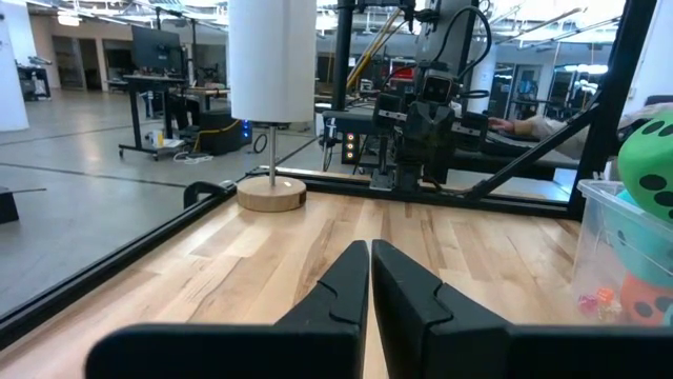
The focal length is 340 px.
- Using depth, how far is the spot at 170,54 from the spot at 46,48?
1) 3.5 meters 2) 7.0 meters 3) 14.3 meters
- 1
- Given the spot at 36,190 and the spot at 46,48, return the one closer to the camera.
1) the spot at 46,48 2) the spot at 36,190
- 2
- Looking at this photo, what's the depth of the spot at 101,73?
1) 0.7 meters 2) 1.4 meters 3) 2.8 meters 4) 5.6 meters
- 4
